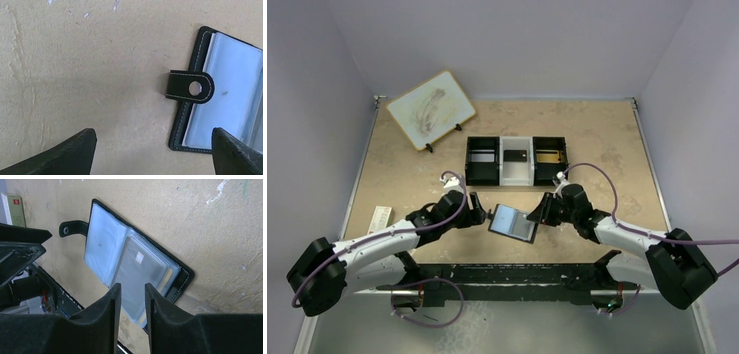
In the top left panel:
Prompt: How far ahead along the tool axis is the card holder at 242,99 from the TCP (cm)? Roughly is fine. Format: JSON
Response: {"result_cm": 6}

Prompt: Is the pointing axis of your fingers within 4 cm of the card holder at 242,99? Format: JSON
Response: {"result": false}

